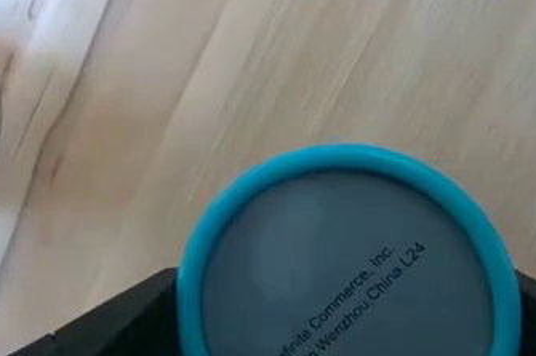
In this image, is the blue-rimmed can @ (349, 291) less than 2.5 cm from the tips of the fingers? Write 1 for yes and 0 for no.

1

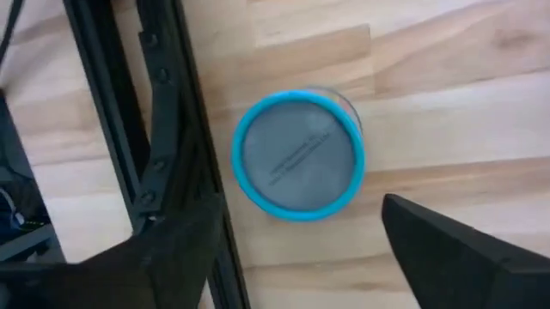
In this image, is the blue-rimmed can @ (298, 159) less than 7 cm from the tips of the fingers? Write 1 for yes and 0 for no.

1

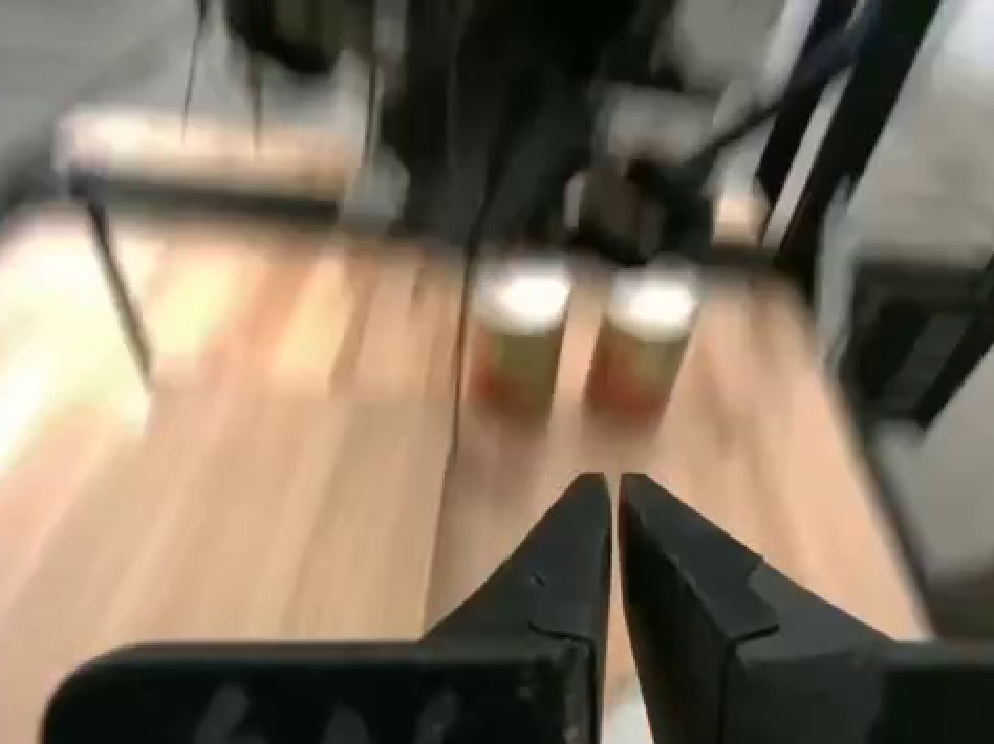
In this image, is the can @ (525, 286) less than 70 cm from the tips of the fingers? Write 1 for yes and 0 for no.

1

